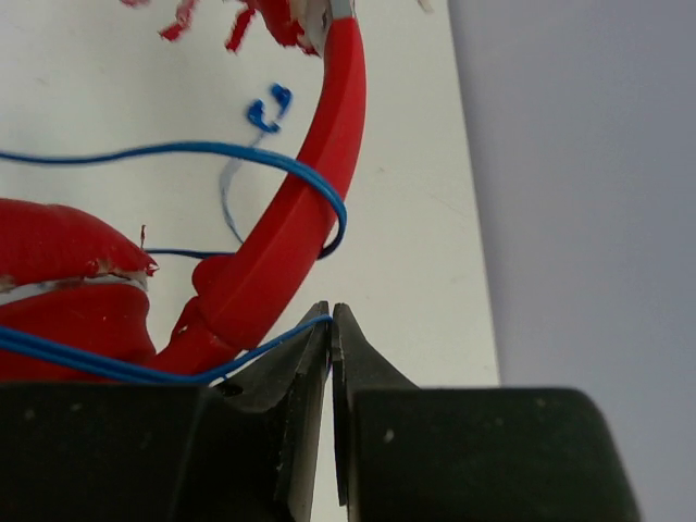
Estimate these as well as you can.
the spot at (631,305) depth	46 cm
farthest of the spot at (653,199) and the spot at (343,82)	the spot at (653,199)
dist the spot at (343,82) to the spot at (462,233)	53 cm
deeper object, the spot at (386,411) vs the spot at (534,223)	the spot at (534,223)
